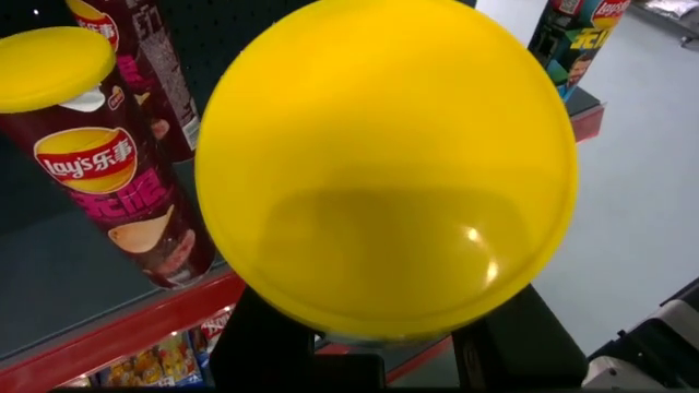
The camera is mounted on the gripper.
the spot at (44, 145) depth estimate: 0.19 m.
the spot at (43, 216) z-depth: 0.38 m.
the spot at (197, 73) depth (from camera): 0.51 m.
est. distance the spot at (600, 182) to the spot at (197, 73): 1.80 m.
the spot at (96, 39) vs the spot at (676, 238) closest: The spot at (96, 39).
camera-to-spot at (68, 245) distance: 0.36 m.
